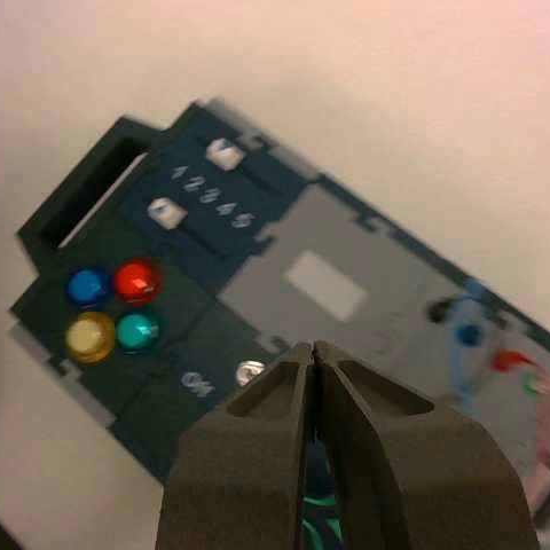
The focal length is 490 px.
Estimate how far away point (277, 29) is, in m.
0.455
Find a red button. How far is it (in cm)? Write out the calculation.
Location: (138, 274)
Edges: (114, 281), (159, 281)
Size in the image = 159 - 114 = 45 px
Real size ≈ 3.0 cm
Distance from the camera = focal length * real size / size in the image = 490 * 3.0 / 45 = 32.7 cm
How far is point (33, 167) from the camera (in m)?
0.457
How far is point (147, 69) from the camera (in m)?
0.464
